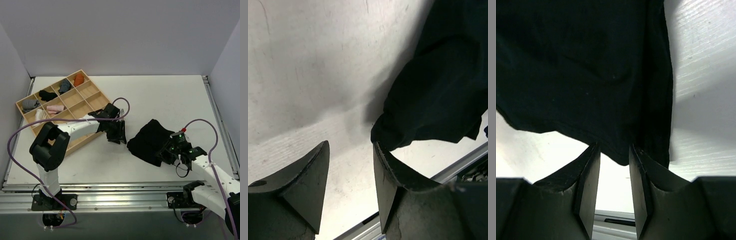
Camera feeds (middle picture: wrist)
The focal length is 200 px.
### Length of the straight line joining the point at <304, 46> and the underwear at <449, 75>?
~120mm

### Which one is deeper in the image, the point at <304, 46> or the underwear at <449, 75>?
The underwear at <449, 75>

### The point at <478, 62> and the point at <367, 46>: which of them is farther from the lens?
The point at <478, 62>

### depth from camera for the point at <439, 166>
~328mm

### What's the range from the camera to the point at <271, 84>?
~133mm

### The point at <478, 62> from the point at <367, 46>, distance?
~110mm

